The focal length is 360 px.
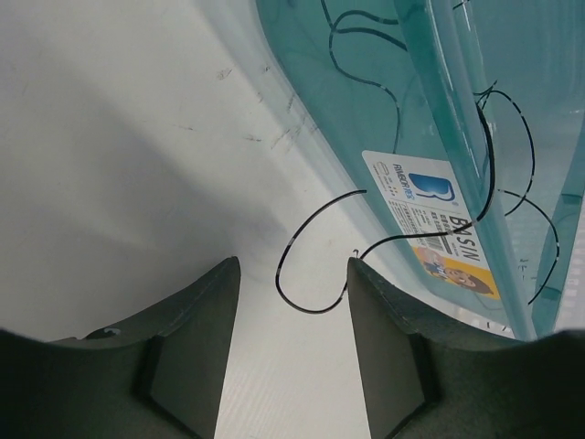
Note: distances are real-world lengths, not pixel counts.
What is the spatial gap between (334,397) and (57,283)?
0.567 feet

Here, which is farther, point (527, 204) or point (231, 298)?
point (527, 204)

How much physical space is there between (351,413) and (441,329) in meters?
0.19

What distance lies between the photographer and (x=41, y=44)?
0.10 m

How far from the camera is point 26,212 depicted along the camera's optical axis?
100 mm

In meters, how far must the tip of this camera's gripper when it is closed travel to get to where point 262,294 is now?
0.02

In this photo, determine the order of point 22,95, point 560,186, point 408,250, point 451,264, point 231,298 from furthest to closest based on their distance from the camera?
point 560,186 > point 408,250 > point 451,264 > point 231,298 > point 22,95

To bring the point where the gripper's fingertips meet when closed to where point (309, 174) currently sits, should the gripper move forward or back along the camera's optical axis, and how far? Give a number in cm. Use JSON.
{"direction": "forward", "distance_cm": 3.2}

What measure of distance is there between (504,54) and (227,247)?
0.31 meters

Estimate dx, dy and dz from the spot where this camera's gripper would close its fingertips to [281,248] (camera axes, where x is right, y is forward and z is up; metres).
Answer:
(0.001, 0.023, 0.006)

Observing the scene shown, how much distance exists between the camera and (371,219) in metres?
0.23

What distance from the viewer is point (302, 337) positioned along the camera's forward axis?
0.625ft

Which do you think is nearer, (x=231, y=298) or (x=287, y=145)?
(x=231, y=298)

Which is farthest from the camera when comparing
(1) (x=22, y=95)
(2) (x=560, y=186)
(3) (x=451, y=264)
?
(2) (x=560, y=186)

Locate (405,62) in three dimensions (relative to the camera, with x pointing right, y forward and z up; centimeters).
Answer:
(3.6, 10.1, 4.7)

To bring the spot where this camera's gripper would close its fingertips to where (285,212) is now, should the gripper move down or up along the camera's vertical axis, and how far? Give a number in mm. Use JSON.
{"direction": "up", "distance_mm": 23}

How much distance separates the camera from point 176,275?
0.14 metres

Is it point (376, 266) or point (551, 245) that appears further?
point (551, 245)

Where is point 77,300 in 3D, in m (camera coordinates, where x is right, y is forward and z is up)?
(-0.064, 0.112, -0.023)

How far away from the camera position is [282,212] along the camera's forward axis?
0.17 m

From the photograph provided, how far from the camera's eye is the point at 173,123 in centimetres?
12.8

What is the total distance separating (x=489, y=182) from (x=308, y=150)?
8.8cm

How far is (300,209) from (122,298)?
91 millimetres

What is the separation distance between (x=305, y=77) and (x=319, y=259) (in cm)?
9.3

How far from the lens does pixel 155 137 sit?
0.407 ft

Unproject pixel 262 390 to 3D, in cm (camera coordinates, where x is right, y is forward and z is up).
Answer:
(-1.0, 17.3, -8.1)

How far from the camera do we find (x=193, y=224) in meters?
0.14
